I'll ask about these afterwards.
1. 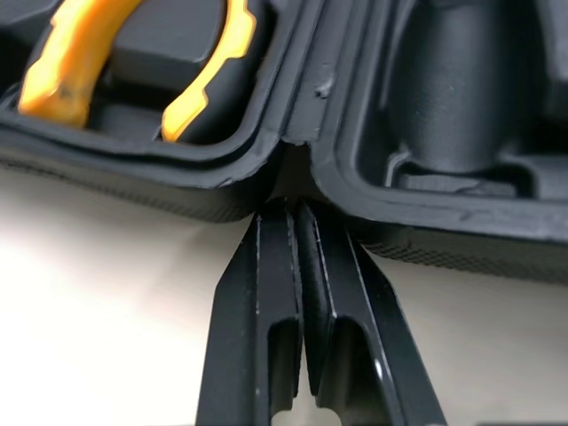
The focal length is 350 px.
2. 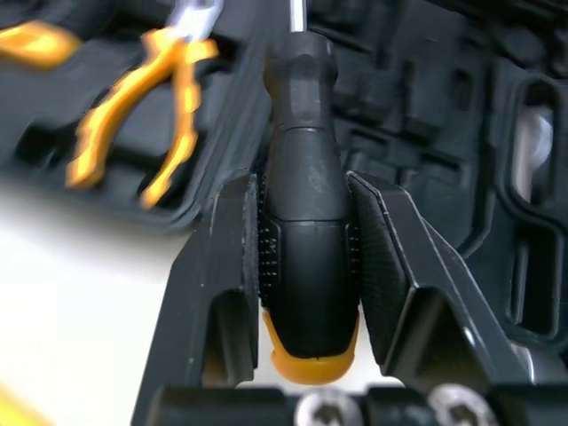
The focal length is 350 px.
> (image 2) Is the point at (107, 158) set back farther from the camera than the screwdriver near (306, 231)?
Yes
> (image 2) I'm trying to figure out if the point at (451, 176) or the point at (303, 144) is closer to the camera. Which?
The point at (303, 144) is nearer.
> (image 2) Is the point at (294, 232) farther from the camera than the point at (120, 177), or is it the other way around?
The farther one is the point at (120, 177).
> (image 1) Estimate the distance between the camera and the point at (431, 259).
Roughly 7.4 cm from the viewpoint.
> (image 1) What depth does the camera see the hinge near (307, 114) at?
It's 7.5 cm away.
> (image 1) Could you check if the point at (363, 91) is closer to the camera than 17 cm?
Yes
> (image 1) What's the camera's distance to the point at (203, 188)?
Around 6.9 cm.
